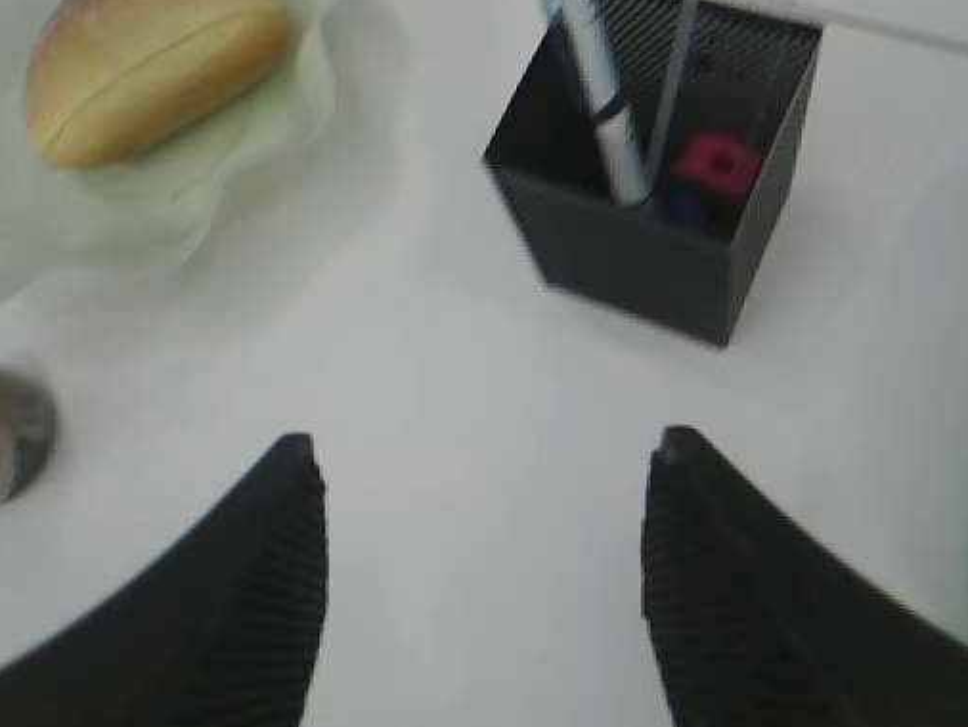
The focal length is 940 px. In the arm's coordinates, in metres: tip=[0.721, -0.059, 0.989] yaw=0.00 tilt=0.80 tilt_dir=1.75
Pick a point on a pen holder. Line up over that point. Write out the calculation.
Pen holder: at (674, 259)
Where the gripper would land: (588, 551)
Offset right in the image: about 0.033 m
Offset up in the image: about 0.073 m
Image right, in the arm's axes = (cos(yaw), sin(yaw)) = (cos(0.00), sin(0.00)) = (1.000, 0.000)
Image up, in the arm's axes = (-sin(yaw), cos(yaw)) = (0.000, 1.000)
Move = offset right * image right + offset up * image up = 0.033 * (1.000, 0.000) + 0.073 * (0.000, 1.000) = (0.033, 0.073) m
Goal = tip + move = (0.721, -0.059) + (0.033, 0.073) = (0.754, 0.014) m
Distance to move = sqrt(0.033^2 + 0.073^2) = 0.080 m
Already lined up (within 0.02 m)? 0.080 >= 0.02, so no
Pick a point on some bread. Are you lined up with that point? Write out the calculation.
Bread: at (155, 43)
Where the gripper would land: (588, 551)
Offset right in the image: about -0.154 m
Offset up in the image: about 0.191 m
Image right, in the arm's axes = (cos(yaw), sin(yaw)) = (cos(0.00), sin(0.00)) = (1.000, 0.000)
Image up, in the arm's axes = (-sin(yaw), cos(yaw)) = (0.000, 1.000)
Move = offset right * image right + offset up * image up = -0.154 * (1.000, 0.000) + 0.191 * (0.000, 1.000) = (-0.154, 0.191) m
Goal = tip + move = (0.721, -0.059) + (-0.154, 0.191) = (0.567, 0.132) m
Distance to move = sqrt((-0.154)^2 + 0.191^2) = 0.245 m
Lined up (within 0.02 m)? 0.245 >= 0.02, so no
